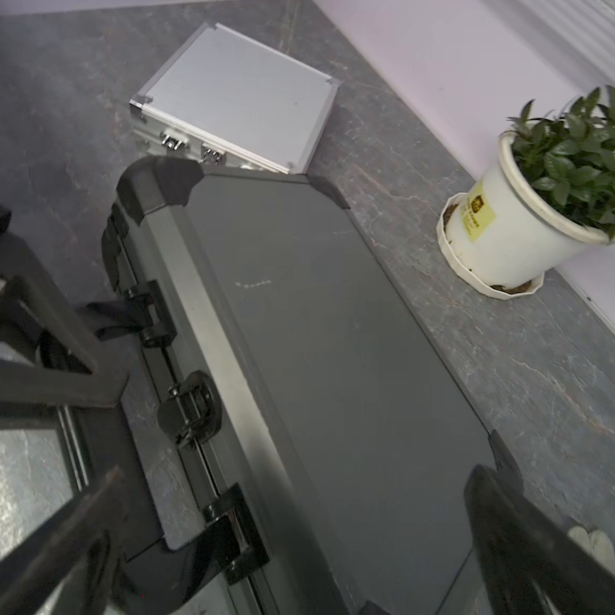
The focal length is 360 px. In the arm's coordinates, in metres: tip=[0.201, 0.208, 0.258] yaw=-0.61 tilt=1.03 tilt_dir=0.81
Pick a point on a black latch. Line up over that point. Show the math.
Black latch: at (229, 529)
Going straight down, the gripper lands at: (249, 503)
Offset right in the picture ≈ -0.007 m
Offset up in the picture ≈ -0.010 m
Picture right, in the arm's axes = (cos(yaw), sin(yaw)) = (cos(-0.61), sin(-0.61)) = (0.820, -0.573)
Picture up, in the arm's axes = (-sin(yaw), cos(yaw)) = (0.573, 0.820)
Move = offset right × picture right + offset up × picture up = -0.007 × (0.820, -0.573) + (-0.010) × (0.573, 0.820) = (-0.011, -0.004) m
Goal = tip + move = (0.201, 0.208) + (-0.011, -0.004) = (0.190, 0.204) m
Distance to move = √((-0.011)² + (-0.004)²) = 0.012 m
Lined up already (within 0.02 m)? 0.012 < 0.02, so yes
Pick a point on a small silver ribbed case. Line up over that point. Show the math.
Small silver ribbed case: at (241, 115)
Going straight down, the gripper lands at: (249, 503)
Offset right in the picture ≈ -0.028 m
Offset up in the picture ≈ 0.381 m
Picture right, in the arm's axes = (cos(yaw), sin(yaw)) = (cos(-0.61), sin(-0.61)) = (0.820, -0.573)
Picture up, in the arm's axes = (-sin(yaw), cos(yaw)) = (0.573, 0.820)
Move = offset right × picture right + offset up × picture up = -0.028 × (0.820, -0.573) + 0.381 × (0.573, 0.820) = (0.195, 0.328) m
Goal = tip + move = (0.201, 0.208) + (0.195, 0.328) = (0.396, 0.536) m
Distance to move = √(0.195² + 0.328²) = 0.382 m
Lined up already (within 0.02 m)? 0.382 ≥ 0.02, so no
